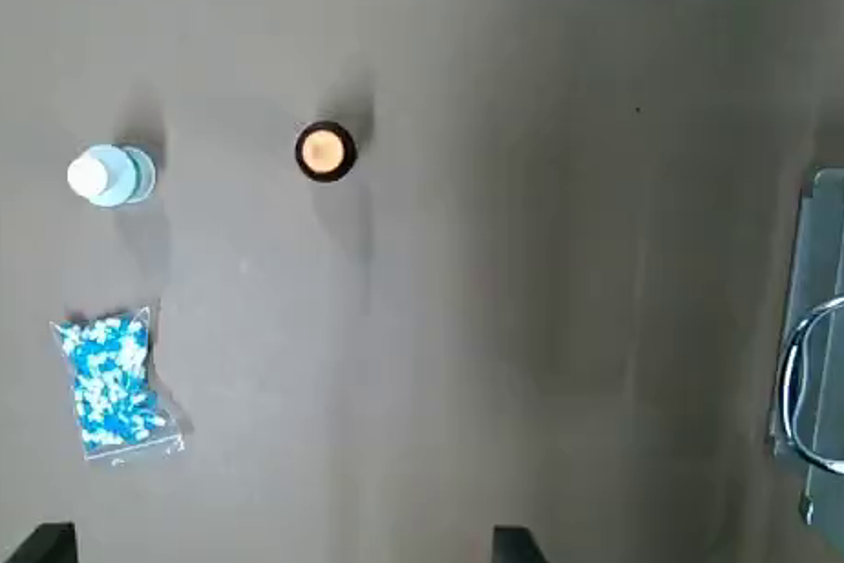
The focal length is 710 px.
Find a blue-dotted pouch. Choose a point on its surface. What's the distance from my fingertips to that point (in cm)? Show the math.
Where the fingertips would meet: pixel (289, 538), depth ≈ 15.6 cm
Blue-dotted pouch: pixel (123, 417), depth ≈ 63.1 cm
Forward = object depth - fingertip depth = 63.1 - 15.6 = 47.5 cm
Right of the fingertips ≈ -17.3 cm
Down from the fingertips ≈ 4.7 cm
Distance = sqrt(forward^2 + right^2 + down^2) = sqrt(47.5^2 + (-17.3)^2 + 4.7^2) = 50.8 cm
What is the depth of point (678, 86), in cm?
56.6
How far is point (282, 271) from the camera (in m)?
0.609
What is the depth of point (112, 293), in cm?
61.9
